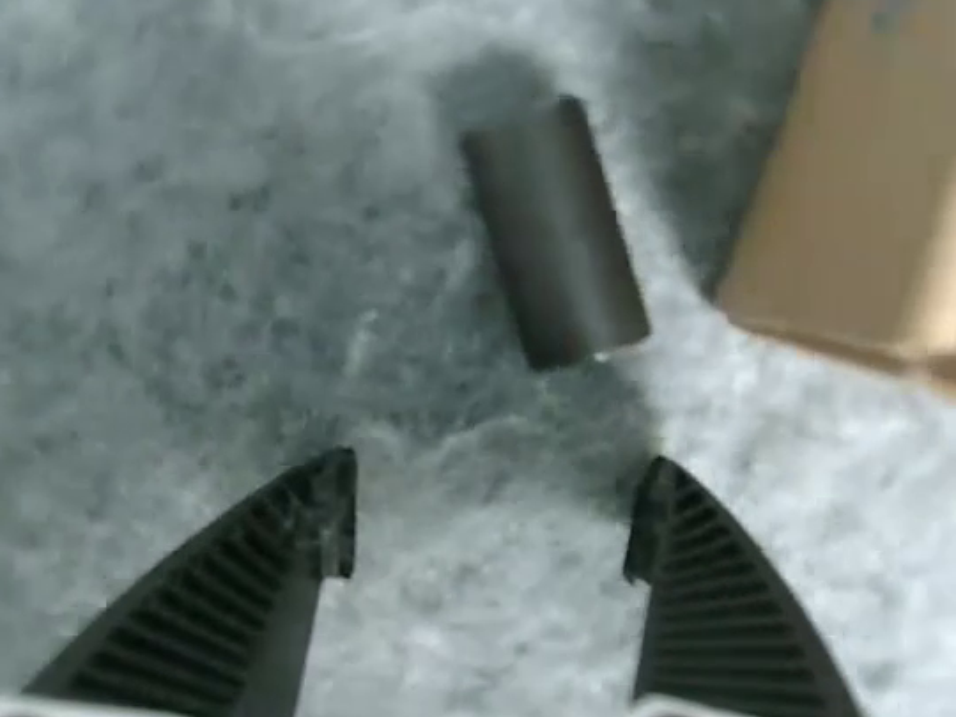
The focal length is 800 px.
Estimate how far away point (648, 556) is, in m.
0.103
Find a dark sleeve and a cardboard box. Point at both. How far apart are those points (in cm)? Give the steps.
Dark sleeve: pixel (553, 229), depth ≈ 10.7 cm
Cardboard box: pixel (868, 165), depth ≈ 8.7 cm
Gap in the image plane ≈ 3.1 cm
Depth gap = 10.7 - 8.7 = 2.0 cm
Distance = √(gap in the image plane² + depth gap²) = √(3.1² + 2.0²) = 3.7 cm
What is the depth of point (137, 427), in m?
0.125
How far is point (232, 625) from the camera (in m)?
0.090
